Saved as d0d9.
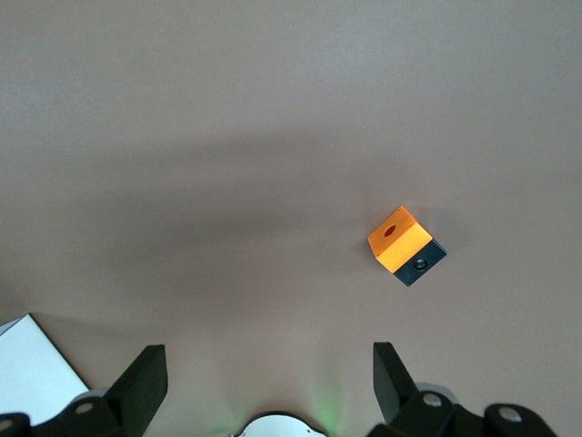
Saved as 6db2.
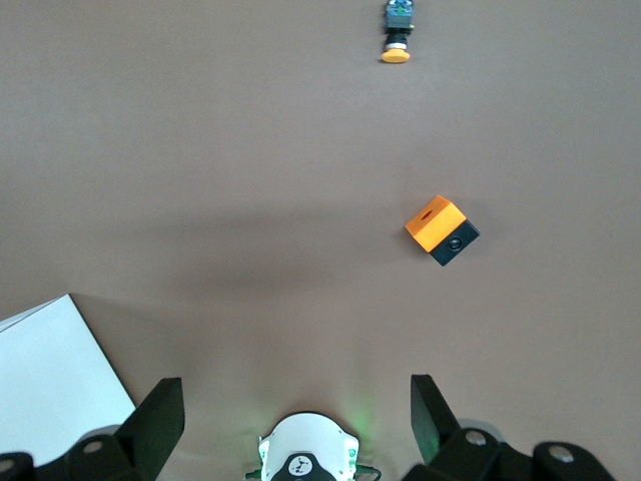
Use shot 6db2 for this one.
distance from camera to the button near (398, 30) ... 52.6 cm.
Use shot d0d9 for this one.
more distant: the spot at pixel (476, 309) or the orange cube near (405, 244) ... The spot at pixel (476, 309).
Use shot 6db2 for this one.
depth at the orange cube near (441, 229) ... 54.5 cm.
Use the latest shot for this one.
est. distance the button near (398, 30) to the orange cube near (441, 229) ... 28.0 cm.
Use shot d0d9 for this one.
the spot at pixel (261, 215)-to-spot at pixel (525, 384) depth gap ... 9.8 cm.
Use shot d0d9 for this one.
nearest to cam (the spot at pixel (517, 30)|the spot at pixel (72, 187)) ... The spot at pixel (517, 30).
